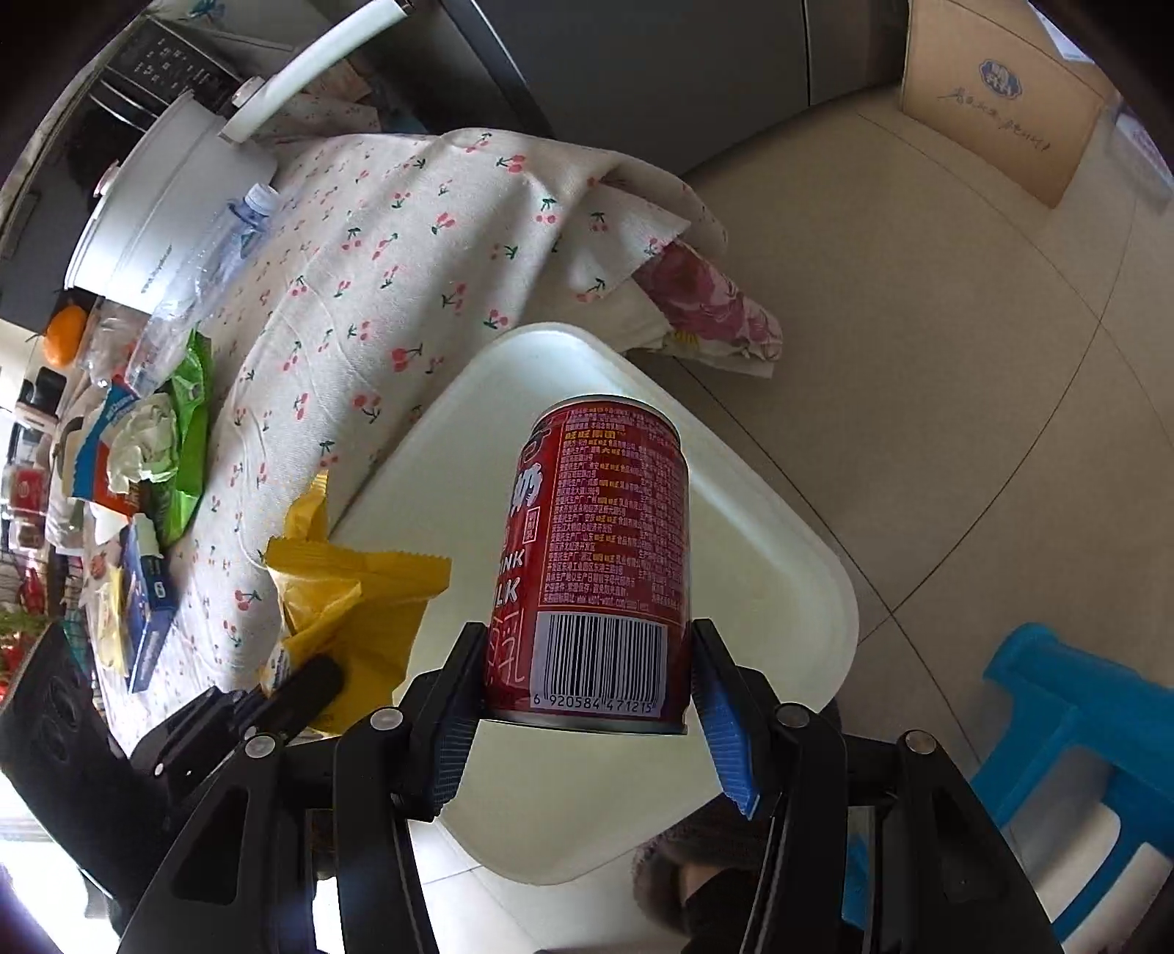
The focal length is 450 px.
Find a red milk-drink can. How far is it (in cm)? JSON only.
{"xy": [599, 566], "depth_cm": 9.6}
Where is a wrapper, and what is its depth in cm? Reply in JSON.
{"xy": [353, 595], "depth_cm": 14.2}
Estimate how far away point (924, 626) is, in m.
0.34
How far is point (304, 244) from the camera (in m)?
0.22
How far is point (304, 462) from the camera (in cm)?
17.7
